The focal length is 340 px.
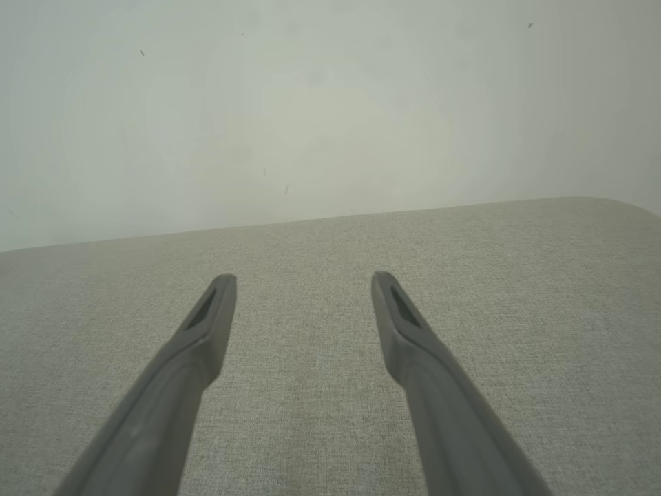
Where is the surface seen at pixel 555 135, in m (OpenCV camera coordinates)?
(0.357, -0.178, 0.549)

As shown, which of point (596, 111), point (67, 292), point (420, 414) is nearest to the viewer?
point (420, 414)

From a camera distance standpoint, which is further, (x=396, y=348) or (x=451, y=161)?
(x=451, y=161)

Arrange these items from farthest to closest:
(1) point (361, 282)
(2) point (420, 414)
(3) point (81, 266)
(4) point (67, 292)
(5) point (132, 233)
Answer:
1. (5) point (132, 233)
2. (3) point (81, 266)
3. (4) point (67, 292)
4. (1) point (361, 282)
5. (2) point (420, 414)

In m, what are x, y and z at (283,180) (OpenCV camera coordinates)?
(-0.084, -0.120, 0.611)

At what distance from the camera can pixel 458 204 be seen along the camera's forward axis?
0.606 meters

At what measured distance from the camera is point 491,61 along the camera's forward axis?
516 mm

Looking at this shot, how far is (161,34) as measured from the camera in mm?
524

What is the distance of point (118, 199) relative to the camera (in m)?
0.642

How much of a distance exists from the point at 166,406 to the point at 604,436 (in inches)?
8.41

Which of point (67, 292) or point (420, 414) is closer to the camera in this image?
point (420, 414)

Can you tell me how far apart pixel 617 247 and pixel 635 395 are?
0.614 feet

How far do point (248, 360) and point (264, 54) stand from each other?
48.1 centimetres

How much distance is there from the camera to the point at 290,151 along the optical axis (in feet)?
1.930

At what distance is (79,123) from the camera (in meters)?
0.586

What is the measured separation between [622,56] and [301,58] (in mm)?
464

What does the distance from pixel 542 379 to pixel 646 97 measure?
1.827ft

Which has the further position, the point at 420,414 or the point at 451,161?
the point at 451,161

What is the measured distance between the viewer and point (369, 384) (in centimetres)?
20.7

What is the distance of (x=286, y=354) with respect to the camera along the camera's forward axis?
9.26 inches

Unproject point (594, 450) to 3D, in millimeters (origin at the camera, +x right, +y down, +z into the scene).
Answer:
(133, 102, 160)

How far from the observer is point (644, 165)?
552 mm

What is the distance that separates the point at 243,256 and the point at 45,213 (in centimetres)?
58.0
